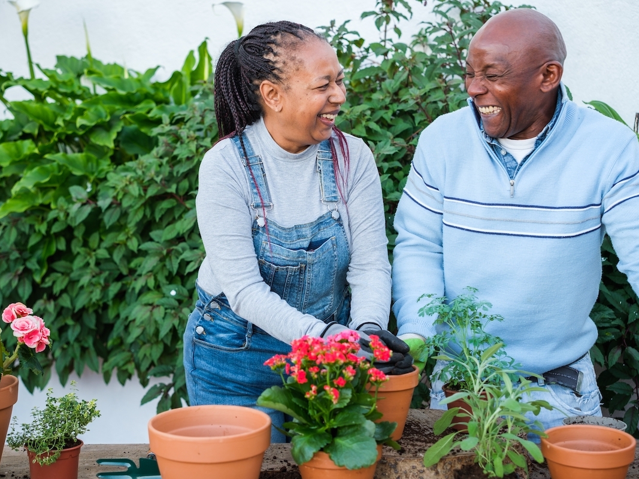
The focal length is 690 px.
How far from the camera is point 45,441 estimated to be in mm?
1514

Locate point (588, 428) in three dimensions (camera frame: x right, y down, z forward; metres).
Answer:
(0.57, 0.40, 1.48)

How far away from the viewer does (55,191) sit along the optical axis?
11.7ft

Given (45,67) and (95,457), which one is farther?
(45,67)

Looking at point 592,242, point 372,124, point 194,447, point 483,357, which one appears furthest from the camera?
point 372,124

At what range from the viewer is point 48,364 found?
12.2 ft

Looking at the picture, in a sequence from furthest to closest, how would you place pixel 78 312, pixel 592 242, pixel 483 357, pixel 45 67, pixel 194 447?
pixel 45 67 > pixel 78 312 > pixel 592 242 > pixel 483 357 > pixel 194 447

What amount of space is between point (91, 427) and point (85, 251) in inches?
43.3

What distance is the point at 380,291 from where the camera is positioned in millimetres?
1919

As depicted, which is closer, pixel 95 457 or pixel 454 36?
pixel 95 457

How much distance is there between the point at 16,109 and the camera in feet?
12.6

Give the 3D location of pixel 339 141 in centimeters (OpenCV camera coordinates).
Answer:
(6, -28, 200)

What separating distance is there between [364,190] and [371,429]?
0.82 m

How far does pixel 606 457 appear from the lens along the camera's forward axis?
136cm

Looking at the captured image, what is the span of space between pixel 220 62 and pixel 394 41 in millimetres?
1920

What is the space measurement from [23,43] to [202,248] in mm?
2299

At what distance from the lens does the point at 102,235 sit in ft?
11.4

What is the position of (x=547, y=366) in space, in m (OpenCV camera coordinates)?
(0.63, 0.35, 1.94)

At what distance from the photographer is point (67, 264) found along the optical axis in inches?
140

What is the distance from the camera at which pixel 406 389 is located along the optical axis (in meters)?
1.54

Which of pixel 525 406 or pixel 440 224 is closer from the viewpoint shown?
pixel 525 406

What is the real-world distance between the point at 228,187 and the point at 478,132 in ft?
2.45

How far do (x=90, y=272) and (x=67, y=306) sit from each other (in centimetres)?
24
